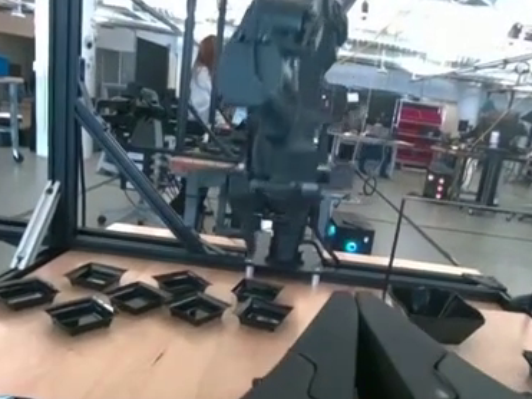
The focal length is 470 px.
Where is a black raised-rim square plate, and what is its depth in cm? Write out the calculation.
Pixel: (96, 277)
Edges: (70, 271), (118, 280)
Span in pixels = √((118 - 70)² + (280 - 271)²) = 49 px
Real span ≈ 6.4 cm
Distance = focal length × real span / span in pixels = 470 × 6.4 / 49 = 61.4 cm
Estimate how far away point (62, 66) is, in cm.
64.9
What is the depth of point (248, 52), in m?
0.44
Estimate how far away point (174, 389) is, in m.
0.40
